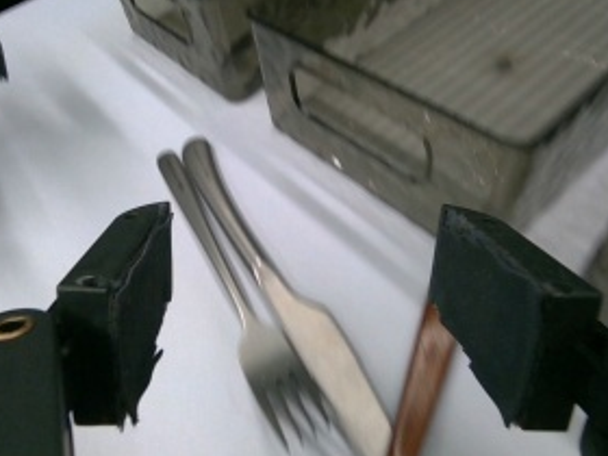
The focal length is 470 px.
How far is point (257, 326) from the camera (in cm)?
21.1
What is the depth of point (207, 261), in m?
0.239
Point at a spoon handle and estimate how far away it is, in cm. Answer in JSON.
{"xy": [418, 381], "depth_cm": 18.0}
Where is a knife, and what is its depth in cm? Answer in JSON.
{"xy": [307, 322], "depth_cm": 20.6}
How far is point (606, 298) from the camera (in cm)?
15.2
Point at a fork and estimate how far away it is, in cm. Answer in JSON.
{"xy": [229, 270], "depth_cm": 23.1}
